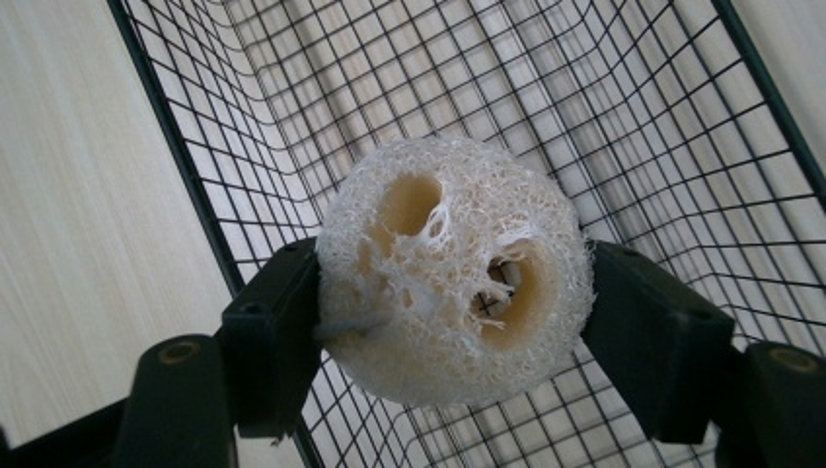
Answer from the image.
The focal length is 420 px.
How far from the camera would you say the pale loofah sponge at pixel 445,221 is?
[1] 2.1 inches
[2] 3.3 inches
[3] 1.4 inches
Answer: [2]
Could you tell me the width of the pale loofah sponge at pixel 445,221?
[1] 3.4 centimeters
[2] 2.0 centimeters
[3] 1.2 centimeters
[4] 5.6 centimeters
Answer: [4]
